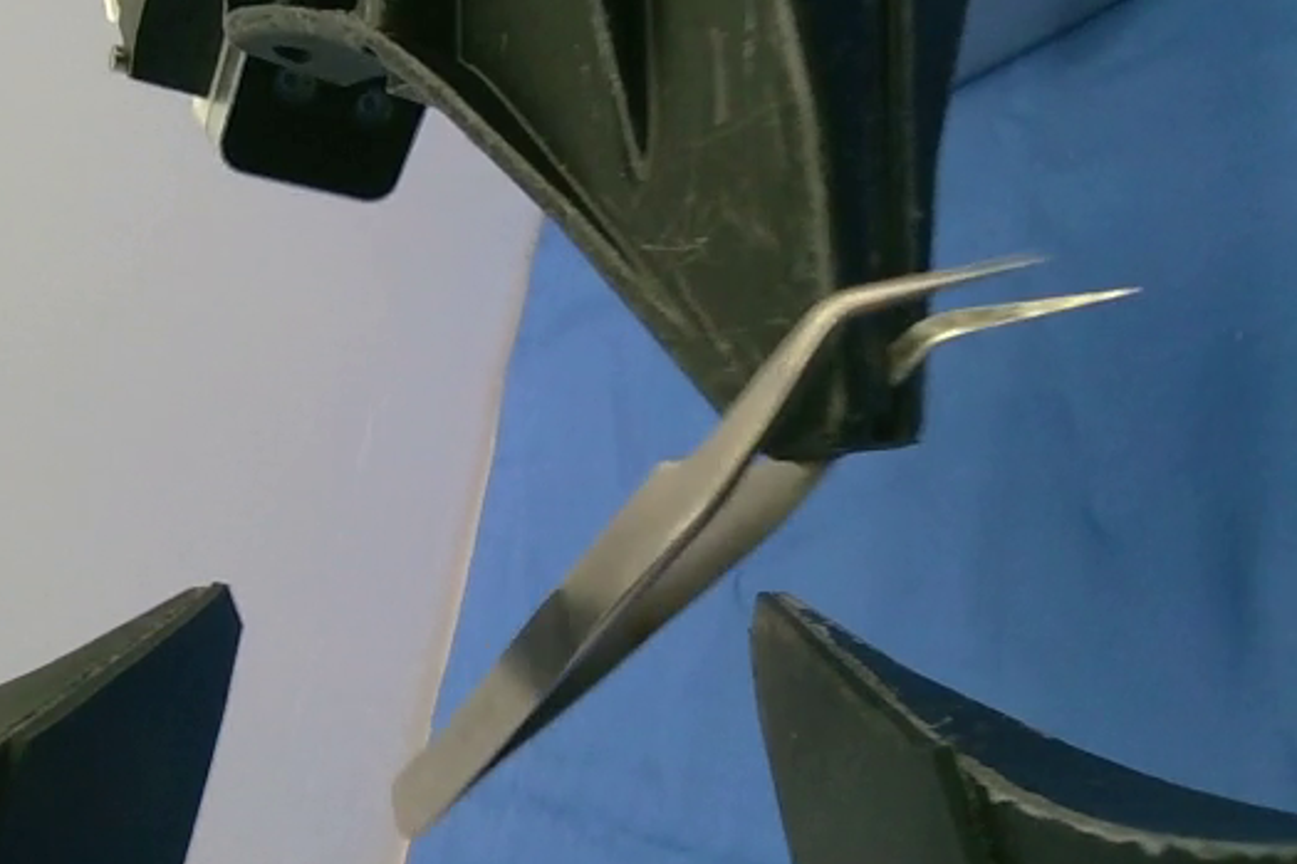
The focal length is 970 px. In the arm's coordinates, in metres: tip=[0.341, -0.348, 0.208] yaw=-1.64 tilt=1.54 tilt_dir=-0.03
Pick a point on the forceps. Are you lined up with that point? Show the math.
Forceps: at (642, 575)
Spot straight below the gripper: (1207, 810)
Offset right in the image ~ 0.046 m (as if seen from straight overhead; perspective puts the point's pixel left of the landing spot)
Offset up in the image ~ -0.019 m (as if seen from straight overhead; perspective puts the point's pixel above the landing spot)
Image right, in the arm's axes = (cos(yaw), sin(yaw)) = (cos(-1.64), sin(-1.64)) = (-0.069, -0.998)
Image up, in the arm's axes = (-sin(yaw), cos(yaw)) = (0.998, -0.069)
Move = offset right * image right + offset up * image up = 0.046 * (-0.069, -0.998) + (-0.019) * (0.998, -0.069) = (-0.022, -0.045) m
Goal = tip + move = (0.341, -0.348) + (-0.022, -0.045) = (0.319, -0.393) m
Distance to move = sqrt((-0.022)**2 + (-0.045)**2) = 0.050 m
Lined up (within 0.02 m)? 0.050 >= 0.02, so no
